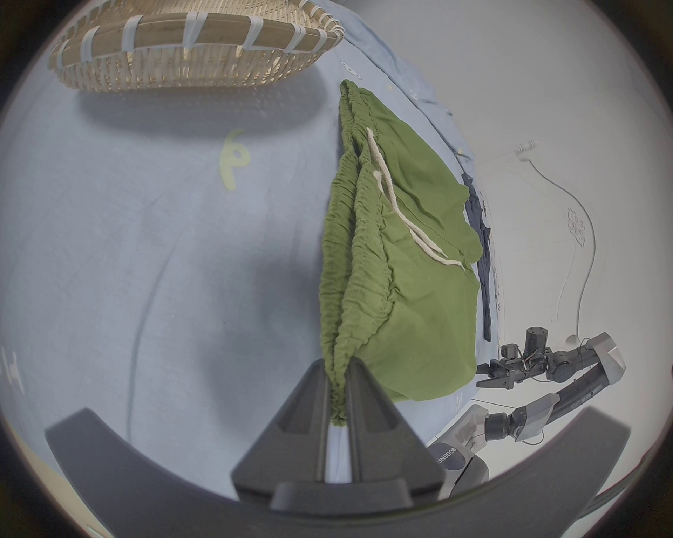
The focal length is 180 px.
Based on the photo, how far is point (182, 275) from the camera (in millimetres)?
76

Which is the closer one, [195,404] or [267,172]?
[195,404]

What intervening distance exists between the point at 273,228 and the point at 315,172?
67 mm

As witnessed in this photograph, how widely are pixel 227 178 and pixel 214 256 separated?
0.051 metres

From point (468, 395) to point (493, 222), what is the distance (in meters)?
1.054

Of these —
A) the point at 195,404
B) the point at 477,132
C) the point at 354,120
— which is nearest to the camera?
the point at 195,404

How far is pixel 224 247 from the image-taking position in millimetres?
93

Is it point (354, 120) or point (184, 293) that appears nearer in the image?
point (184, 293)

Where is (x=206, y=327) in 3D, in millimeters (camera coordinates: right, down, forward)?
(-69, 31, 80)

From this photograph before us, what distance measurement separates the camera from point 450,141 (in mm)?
596

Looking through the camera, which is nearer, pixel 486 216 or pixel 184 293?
pixel 184 293

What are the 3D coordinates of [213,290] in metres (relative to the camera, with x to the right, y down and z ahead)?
(-0.067, 0.012, 0.086)

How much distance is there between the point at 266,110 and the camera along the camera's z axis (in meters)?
0.119

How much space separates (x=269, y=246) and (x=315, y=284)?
0.042 m

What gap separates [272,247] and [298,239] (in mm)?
20

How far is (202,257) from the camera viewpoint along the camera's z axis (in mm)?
84

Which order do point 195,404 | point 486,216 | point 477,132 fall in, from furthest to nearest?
point 477,132
point 486,216
point 195,404

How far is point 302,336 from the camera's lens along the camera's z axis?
4.50 inches

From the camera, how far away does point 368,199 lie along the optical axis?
0.120 m

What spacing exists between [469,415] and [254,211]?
2.182 ft

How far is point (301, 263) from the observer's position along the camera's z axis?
0.405ft

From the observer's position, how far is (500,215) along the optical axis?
870 mm

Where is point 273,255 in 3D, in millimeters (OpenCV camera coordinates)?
(-41, -9, 112)
